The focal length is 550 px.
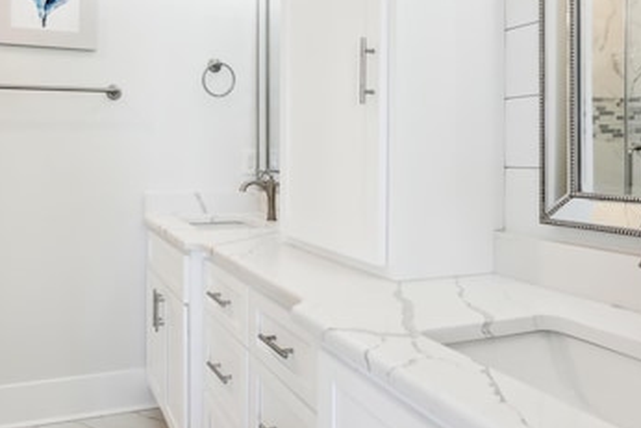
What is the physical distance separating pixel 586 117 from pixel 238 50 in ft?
5.27

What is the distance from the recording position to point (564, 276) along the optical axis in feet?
4.11

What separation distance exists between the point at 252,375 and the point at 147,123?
52.9 inches

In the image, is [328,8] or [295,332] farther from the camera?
[328,8]

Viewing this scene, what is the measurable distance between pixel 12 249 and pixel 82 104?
0.66 meters

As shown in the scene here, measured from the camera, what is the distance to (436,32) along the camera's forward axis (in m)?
1.27

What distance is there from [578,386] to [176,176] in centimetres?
173

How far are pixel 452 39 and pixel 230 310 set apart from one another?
0.88 meters

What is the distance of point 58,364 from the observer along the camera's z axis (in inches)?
86.7

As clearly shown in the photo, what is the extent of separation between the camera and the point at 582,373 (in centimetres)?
107

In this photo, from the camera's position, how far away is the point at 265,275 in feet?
4.18

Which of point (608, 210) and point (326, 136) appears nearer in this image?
point (608, 210)

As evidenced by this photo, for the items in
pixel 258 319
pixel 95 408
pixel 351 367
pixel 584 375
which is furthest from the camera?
pixel 95 408

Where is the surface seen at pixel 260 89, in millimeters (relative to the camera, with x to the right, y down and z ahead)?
(-283, -573, 2449)

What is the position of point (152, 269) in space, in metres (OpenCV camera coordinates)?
(-0.70, 0.23, 2.20)

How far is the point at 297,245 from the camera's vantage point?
1.66 m

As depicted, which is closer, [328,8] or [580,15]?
[580,15]

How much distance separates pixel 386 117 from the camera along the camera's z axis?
1269 millimetres

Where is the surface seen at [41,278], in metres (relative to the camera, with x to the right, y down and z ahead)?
(-1.16, 0.27, 2.14)

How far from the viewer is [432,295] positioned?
119cm

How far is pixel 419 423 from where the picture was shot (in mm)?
760

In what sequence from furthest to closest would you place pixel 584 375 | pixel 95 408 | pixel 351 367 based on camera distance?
pixel 95 408
pixel 584 375
pixel 351 367

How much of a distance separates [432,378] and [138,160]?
183cm
